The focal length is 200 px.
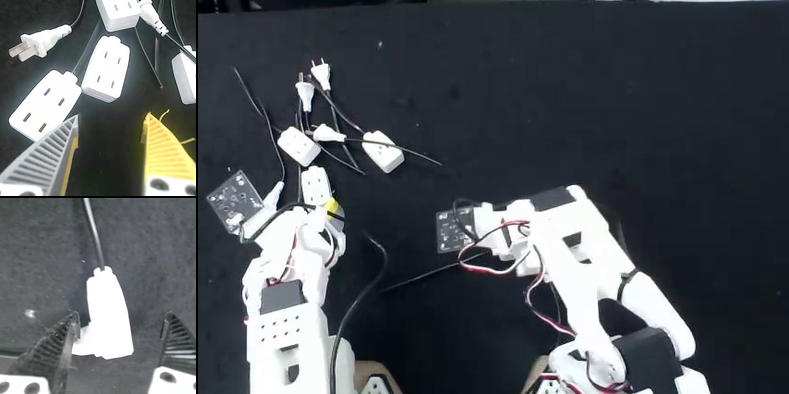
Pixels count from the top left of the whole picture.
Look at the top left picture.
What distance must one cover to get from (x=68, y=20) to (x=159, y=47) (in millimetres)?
92

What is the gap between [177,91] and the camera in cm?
19.5

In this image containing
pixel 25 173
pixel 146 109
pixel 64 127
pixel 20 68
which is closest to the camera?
pixel 25 173

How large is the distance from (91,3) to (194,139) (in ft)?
0.521

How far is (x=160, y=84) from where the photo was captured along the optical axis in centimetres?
18.6

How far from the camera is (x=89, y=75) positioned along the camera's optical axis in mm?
151

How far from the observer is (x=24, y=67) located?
0.158 m

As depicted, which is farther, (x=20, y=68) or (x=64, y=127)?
(x=20, y=68)

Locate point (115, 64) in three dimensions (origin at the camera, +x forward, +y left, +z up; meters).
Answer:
(0.158, -0.013, 0.026)

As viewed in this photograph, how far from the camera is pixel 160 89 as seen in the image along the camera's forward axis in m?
0.190

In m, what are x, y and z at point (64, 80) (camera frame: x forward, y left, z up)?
(0.148, 0.025, 0.013)

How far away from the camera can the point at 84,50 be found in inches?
6.83

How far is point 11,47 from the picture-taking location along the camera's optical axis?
0.158 metres

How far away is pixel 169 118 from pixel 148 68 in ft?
0.163

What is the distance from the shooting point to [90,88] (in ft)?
0.492

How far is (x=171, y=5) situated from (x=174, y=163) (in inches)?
7.10

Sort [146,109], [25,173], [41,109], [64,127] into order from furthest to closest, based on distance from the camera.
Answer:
[146,109], [41,109], [64,127], [25,173]

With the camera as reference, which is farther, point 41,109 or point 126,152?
point 126,152

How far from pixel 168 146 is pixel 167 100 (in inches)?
3.84

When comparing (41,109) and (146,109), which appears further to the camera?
(146,109)

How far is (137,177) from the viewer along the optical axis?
0.167 meters

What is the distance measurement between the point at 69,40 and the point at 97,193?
12.6 cm

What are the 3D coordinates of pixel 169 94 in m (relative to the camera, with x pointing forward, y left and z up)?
(0.192, -0.068, 0.004)
